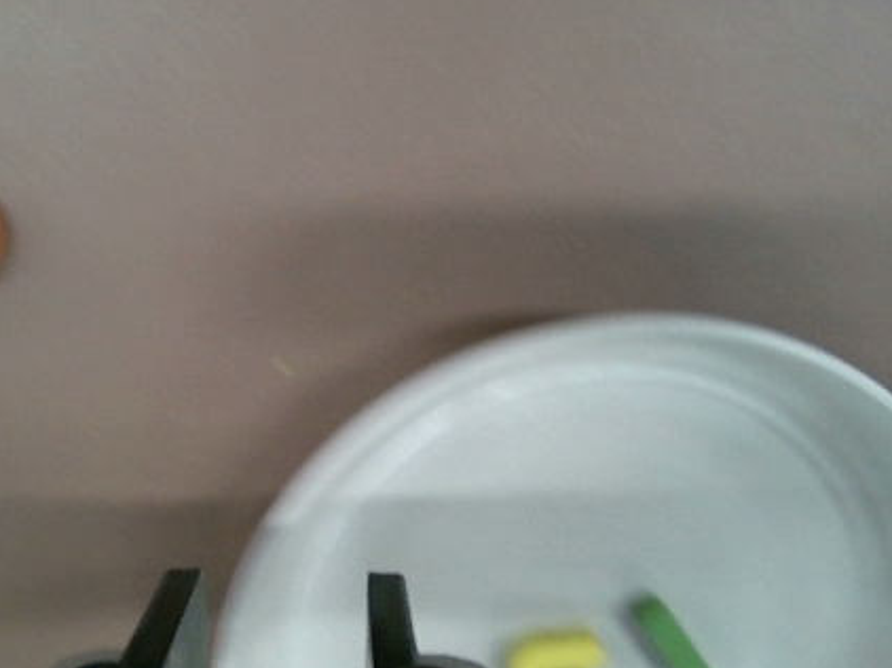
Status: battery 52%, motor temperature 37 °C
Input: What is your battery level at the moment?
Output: 52%
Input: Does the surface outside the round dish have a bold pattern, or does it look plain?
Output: It looks plain, apart from shadows and a small pale mark.
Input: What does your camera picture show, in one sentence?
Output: It shows a white plate holding a yellow object and a green object on a brownish surface, with my dark gripper fingers at the bottom.
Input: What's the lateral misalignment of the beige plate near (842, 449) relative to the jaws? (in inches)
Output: 5 in to the right
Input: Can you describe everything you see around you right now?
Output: I'm looking at a plain brownish surface with a round white plate partly in view at the lower right. A yellow object and a green object sit on the plate near the bottom edge, and the dark tips of my gripper show at the lower left. A bit of something orange is just visible at the left edge, and soft shadows fall across the scene.
